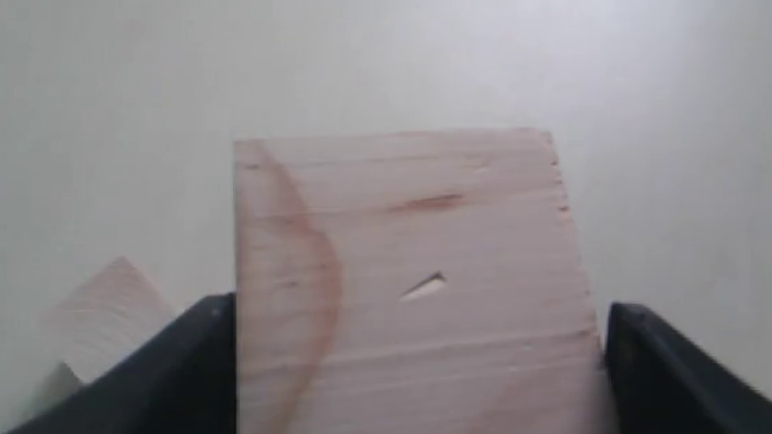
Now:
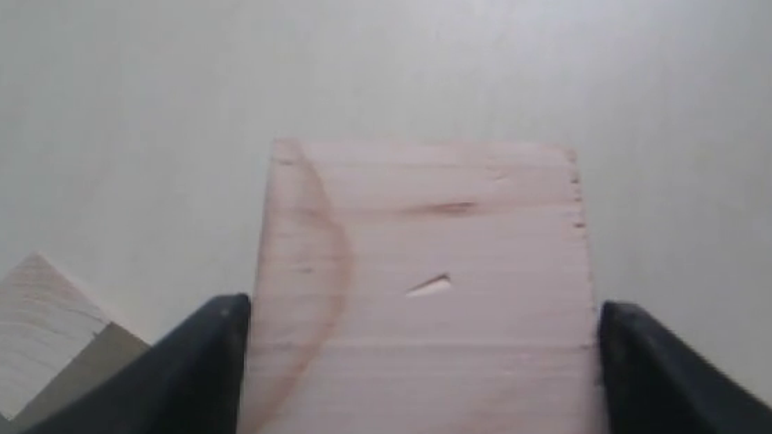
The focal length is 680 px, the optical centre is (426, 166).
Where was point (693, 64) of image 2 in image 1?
[674, 148]
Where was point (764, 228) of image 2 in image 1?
[723, 291]
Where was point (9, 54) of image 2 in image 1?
[96, 89]
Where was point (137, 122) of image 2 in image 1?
[201, 156]
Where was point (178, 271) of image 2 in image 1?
[227, 284]
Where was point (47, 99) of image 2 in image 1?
[127, 129]
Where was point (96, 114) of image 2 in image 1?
[167, 146]
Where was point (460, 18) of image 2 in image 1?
[479, 91]
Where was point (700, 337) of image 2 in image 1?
hidden
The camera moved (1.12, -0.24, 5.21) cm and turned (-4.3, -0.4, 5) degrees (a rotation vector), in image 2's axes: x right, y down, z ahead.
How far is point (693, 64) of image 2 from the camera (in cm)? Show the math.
Same point in image 1: (674, 148)
Lens distortion: small
Without the rotation = (674, 148) rotated by (4.3, 0.4, -5) degrees = (676, 75)
Disparity in x = 676 - 693 = -17 px
Pixels from centre = 676 - 426 = 250 px
Depth = (focal length * move right - pixels from centre * move ahead) / disparity = (680 * 1.12 - 250 * 5.21) / (-17) = (761.6 - 1302.5) / (-17) = -540.9 / (-17) = 31.8 cm
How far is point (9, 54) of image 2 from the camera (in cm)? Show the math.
Same point in image 1: (96, 89)
Lens distortion: small
Without the rotation = (96, 89) rotated by (4.3, 0.4, -5) degrees = (91, 66)
Disparity in x = 91 - 9 = 82 px
Pixels from centre = 91 - 426 = -335 px
Depth = (focal length * move right - pixels from centre * move ahead) / disparity = (680 * 1.12 - (-335) * 5.21) / 82 = (761.6 - (-1745.35)) / 82 = 2506.95 / 82 = 30.6 cm
